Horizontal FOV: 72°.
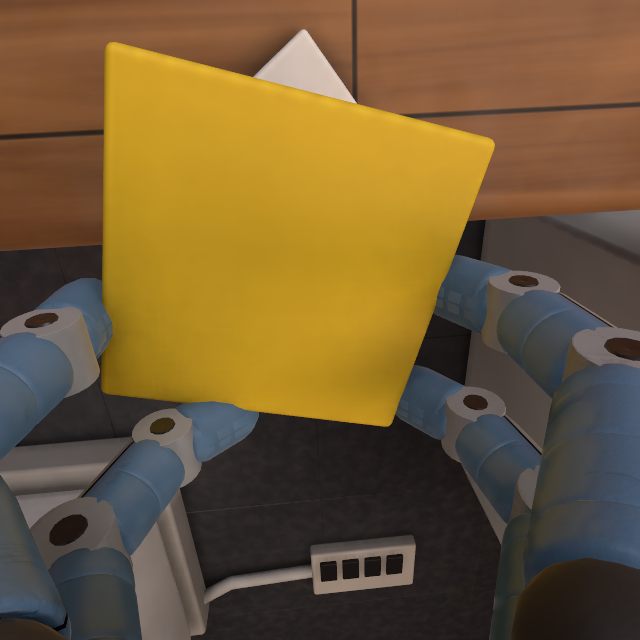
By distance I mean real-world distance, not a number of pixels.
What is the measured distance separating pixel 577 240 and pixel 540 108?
24.18 inches

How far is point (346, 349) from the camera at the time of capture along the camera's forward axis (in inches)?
4.93

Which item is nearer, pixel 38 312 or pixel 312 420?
pixel 38 312

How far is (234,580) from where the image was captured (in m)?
1.598

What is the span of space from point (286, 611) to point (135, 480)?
2014 mm

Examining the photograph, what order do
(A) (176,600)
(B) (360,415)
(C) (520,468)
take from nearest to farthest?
(C) (520,468), (B) (360,415), (A) (176,600)

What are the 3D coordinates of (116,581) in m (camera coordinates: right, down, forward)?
(-0.039, 0.050, 0.084)

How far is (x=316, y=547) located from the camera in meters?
1.581

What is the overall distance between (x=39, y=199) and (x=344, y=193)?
0.198m

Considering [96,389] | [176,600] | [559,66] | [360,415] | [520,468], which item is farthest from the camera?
[176,600]

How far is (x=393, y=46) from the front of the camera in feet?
0.691

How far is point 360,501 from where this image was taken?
152.0 centimetres

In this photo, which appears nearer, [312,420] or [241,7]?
[241,7]

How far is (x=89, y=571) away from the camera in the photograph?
0.273 ft

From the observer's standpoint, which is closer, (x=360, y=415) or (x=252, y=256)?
(x=252, y=256)

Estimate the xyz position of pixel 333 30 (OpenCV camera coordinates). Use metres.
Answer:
(0.006, -0.135, 0.206)

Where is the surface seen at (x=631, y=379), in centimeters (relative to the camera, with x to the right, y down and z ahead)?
(4.8, 0.9, 6.7)

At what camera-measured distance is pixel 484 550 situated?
1.696 m

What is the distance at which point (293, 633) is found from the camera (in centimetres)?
183.9

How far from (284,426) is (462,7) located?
124.7cm

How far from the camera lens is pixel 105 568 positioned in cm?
8.5

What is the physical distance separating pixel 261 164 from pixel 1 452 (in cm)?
7.7

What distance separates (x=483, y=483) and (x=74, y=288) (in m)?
0.114
